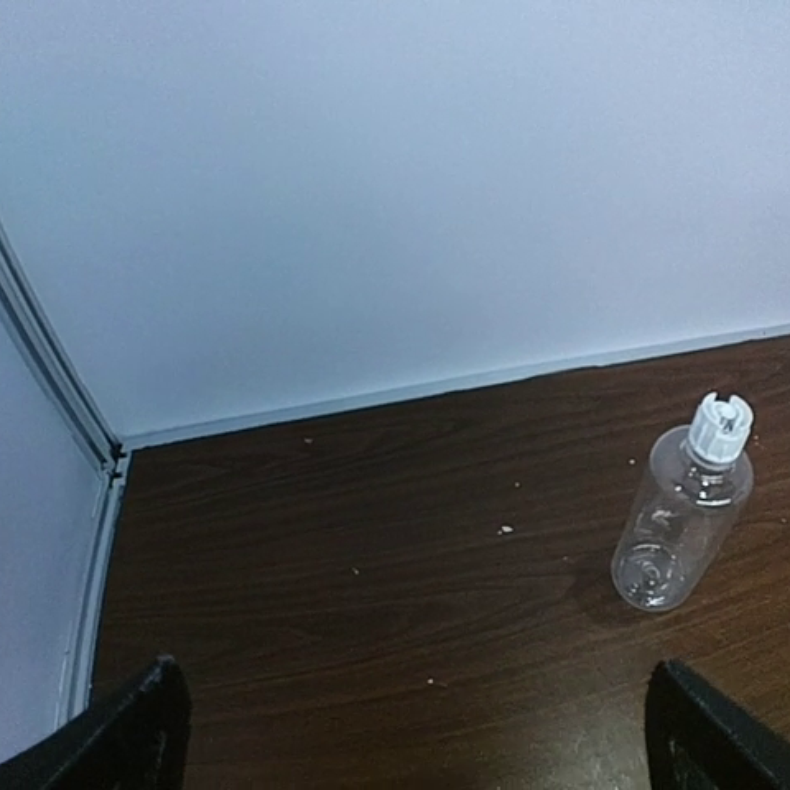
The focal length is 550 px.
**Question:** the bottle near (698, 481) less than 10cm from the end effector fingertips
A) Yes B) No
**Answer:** B

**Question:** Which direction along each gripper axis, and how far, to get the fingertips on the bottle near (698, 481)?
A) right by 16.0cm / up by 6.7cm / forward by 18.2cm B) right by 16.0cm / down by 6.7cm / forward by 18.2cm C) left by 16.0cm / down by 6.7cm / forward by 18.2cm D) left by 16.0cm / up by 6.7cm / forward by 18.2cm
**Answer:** B

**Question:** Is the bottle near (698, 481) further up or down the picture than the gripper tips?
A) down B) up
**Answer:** B

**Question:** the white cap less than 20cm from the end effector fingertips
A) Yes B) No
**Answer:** B

